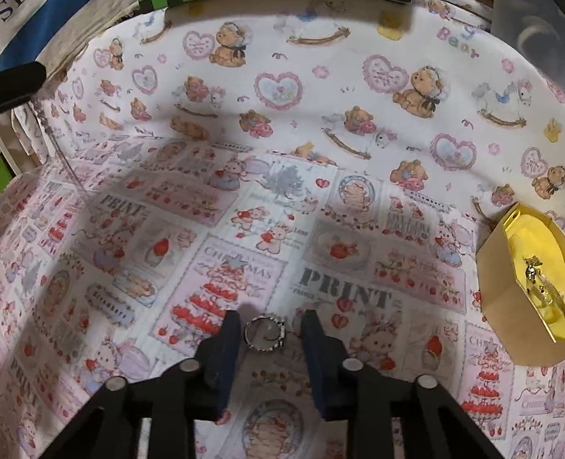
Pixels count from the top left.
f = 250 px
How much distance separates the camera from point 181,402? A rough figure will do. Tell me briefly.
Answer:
From where the picture was taken, point 181,402 is about 6 centimetres away.
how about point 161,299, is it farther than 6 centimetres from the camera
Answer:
Yes
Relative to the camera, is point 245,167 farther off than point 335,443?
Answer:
Yes
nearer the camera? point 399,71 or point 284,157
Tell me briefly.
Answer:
For point 399,71 versus point 284,157, closer to the camera is point 399,71.
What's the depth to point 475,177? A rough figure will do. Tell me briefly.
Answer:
Point 475,177 appears at a camera distance of 15 centimetres.
